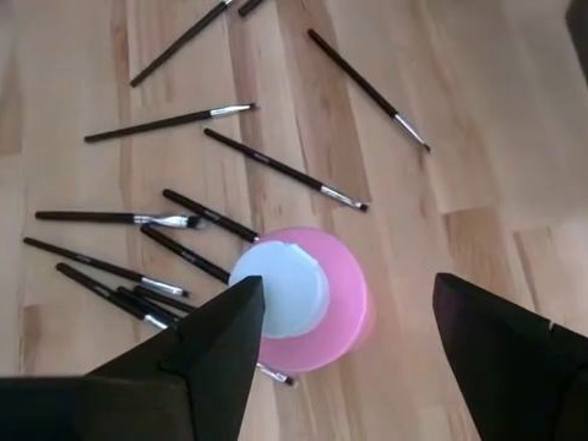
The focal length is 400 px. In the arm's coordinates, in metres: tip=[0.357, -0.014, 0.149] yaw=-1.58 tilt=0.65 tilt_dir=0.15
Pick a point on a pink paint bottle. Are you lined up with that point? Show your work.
Pink paint bottle: at (292, 294)
Where the gripper would land if it went straight down: (363, 316)
Error right in the image ≈ -0.019 m
Error up in the image ≈ -0.001 m
Image right, in the arm's axes = (cos(yaw), sin(yaw)) = (cos(-1.58), sin(-1.58)) = (-0.009, -1.000)
Image up, in the arm's axes = (-sin(yaw), cos(yaw)) = (1.000, -0.009)
Move = error right * image right + error up * image up = -0.019 * (-0.009, -1.000) + (-0.001) * (1.000, -0.009) = (-0.001, 0.019) m
Goal = tip + move = (0.357, -0.014) + (-0.001, 0.019) = (0.356, 0.005) m
Length of the move = sqrt((-0.001)^2 + 0.019^2) = 0.019 m
Lined up (within 0.02 m)? 0.019 < 0.02, so yes
